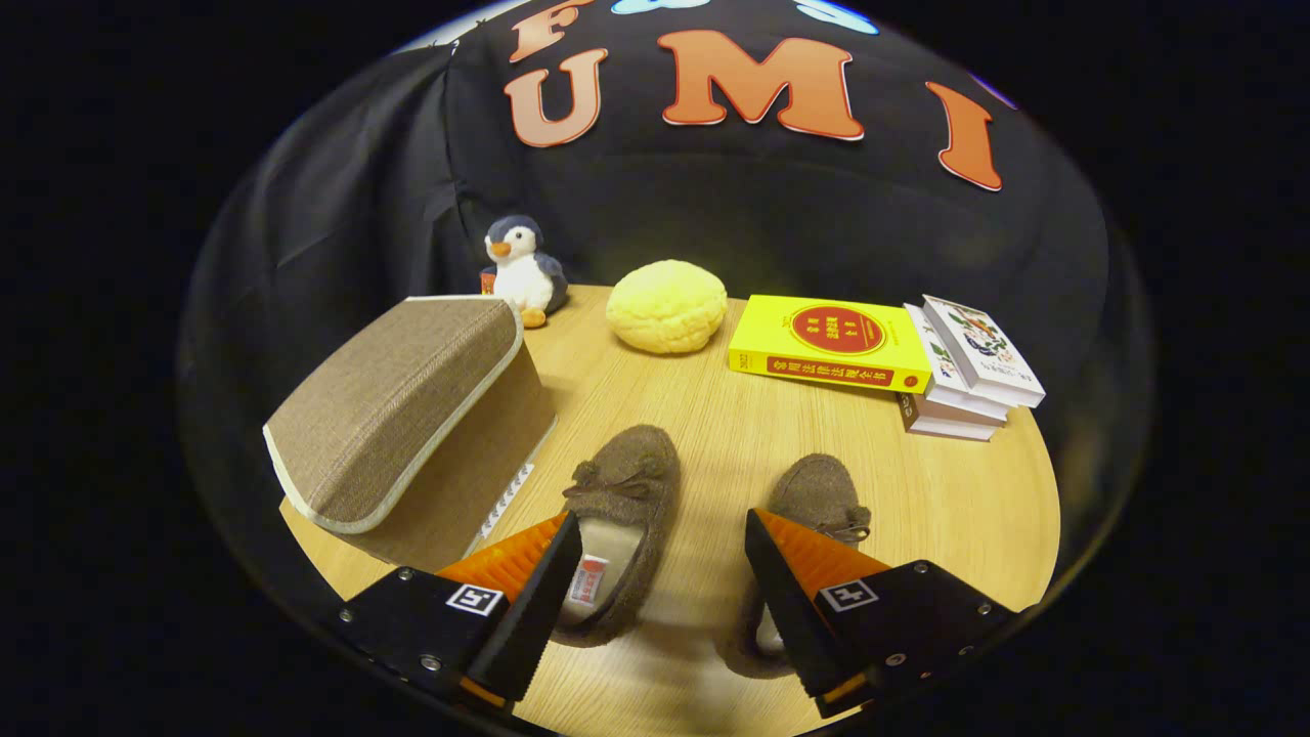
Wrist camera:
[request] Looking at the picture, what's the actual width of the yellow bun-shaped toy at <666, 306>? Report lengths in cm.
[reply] About 15.7 centimeters.
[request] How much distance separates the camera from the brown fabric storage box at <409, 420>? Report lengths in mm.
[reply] The depth is 179 millimeters.
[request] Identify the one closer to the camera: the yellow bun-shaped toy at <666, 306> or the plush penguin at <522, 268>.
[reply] It looks like the yellow bun-shaped toy is nearer.
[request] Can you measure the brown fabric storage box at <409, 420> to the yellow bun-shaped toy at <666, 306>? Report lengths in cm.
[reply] Just about 33.4 centimeters.
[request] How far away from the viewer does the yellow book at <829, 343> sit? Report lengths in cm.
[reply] It's 39.3 centimeters away.
